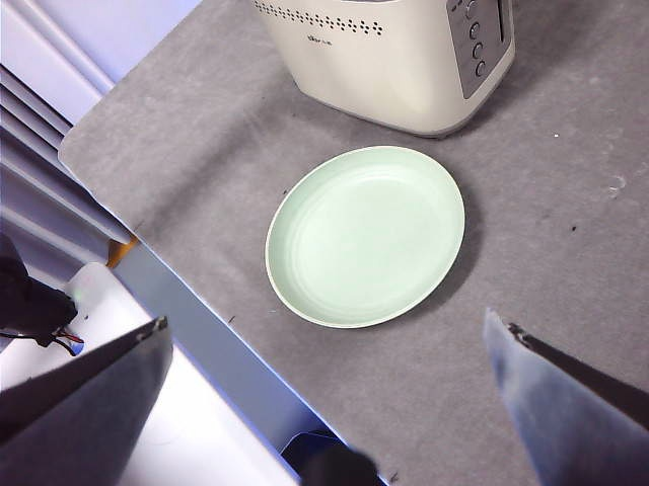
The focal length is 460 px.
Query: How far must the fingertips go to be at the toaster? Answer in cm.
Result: 32.5 centimetres
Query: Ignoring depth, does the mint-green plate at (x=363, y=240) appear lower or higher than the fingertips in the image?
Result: higher
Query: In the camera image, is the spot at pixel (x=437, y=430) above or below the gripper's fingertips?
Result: below
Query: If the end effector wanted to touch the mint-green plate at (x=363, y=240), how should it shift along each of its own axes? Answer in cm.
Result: right: 3.2 centimetres, down: 9.0 centimetres, forward: 30.6 centimetres
